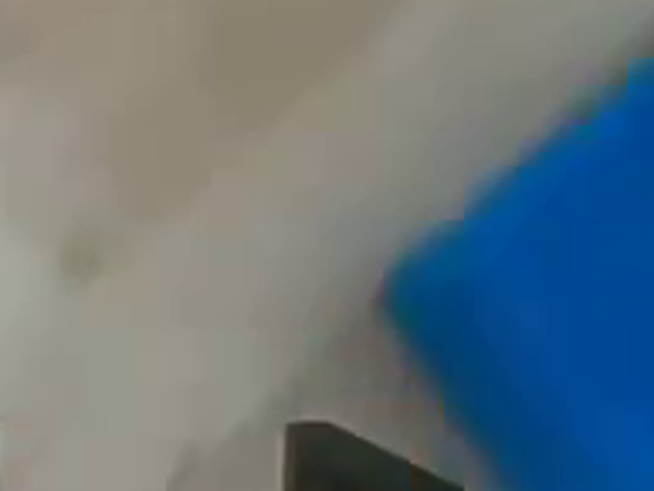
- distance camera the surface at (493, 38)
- It's about 29.2 centimeters away.
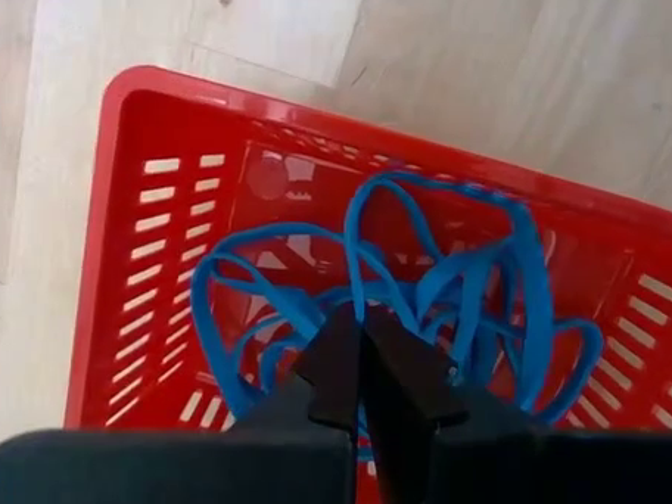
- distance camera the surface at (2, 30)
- It's about 14.0 centimeters away.
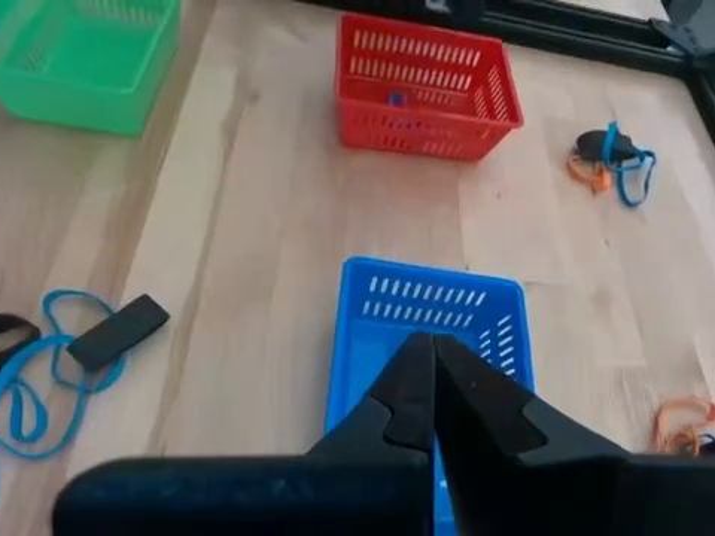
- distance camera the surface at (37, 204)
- It's about 34.0 centimeters away.
